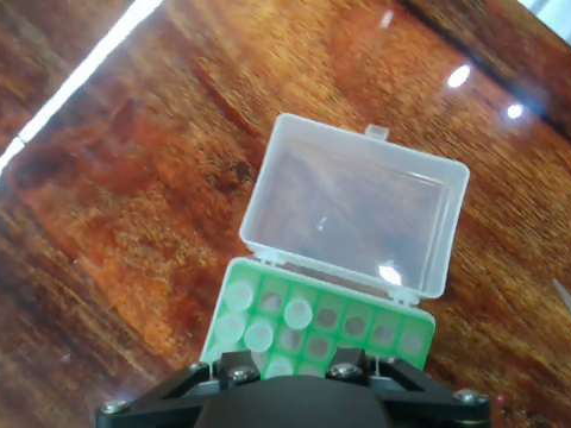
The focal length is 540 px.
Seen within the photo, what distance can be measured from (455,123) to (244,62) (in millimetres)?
181

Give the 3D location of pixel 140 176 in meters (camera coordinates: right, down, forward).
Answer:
(-0.120, -0.031, 0.450)

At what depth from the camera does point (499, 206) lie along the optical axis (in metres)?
0.436

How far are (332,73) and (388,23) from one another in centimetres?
6.2

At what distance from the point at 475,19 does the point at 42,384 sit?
0.466 m

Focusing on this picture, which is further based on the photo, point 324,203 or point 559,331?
point 559,331

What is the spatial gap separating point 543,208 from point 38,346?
0.429 metres

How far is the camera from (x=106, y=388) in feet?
1.475

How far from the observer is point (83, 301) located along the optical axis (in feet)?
1.479

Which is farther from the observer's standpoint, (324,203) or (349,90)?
(349,90)

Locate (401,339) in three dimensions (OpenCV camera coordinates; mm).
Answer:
(66, 72, 306)

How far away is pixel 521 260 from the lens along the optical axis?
0.435m

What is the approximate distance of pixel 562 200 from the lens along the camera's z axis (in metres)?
0.434

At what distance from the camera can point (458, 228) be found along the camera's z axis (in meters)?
0.437

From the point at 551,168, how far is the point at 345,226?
181 millimetres

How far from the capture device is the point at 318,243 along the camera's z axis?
0.404m

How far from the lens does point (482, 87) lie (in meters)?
0.437

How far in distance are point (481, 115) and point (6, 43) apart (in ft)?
1.305

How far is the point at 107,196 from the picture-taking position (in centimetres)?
45.1

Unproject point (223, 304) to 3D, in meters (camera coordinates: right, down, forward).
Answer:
(-0.035, 0.051, 0.306)
